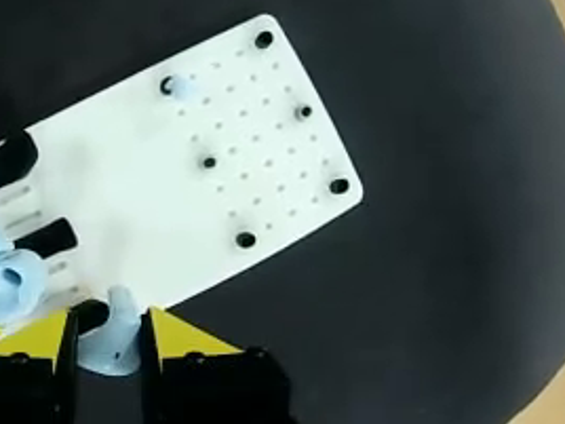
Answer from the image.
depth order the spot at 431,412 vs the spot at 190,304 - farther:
spot at 431,412
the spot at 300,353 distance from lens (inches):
13.5
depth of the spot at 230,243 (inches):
12.4
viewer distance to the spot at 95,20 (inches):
11.3
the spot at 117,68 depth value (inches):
11.6
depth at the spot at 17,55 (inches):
10.7
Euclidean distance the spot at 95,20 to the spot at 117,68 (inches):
1.7
